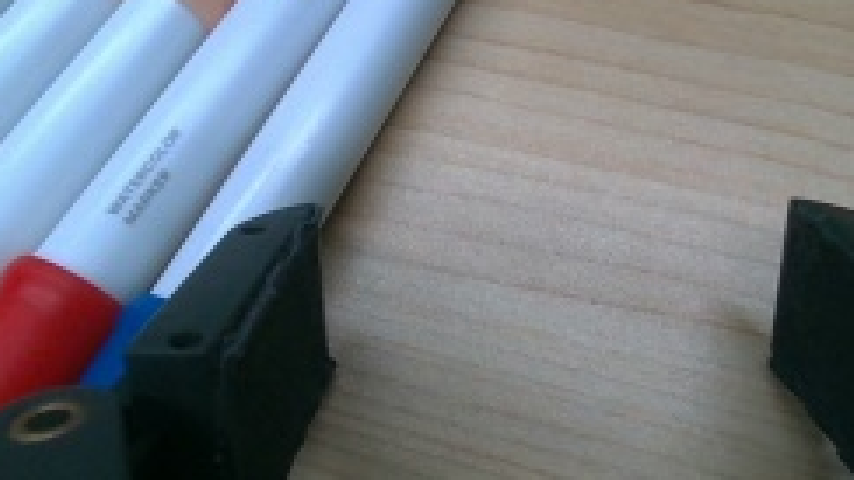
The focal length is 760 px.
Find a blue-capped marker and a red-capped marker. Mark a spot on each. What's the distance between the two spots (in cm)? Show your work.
Blue-capped marker: at (341, 96), depth ≈ 11.1 cm
Red-capped marker: at (218, 110), depth ≈ 10.9 cm
Gap in the image plane ≈ 1.7 cm
Depth gap = 11.1 − 10.9 = 0.2 cm
Straight-line distance = √(gap in the image plane² + depth gap²) = √(1.7² + 0.2²) = 1.7 cm
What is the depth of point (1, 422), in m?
0.060
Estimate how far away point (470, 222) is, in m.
0.117
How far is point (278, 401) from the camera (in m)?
0.073
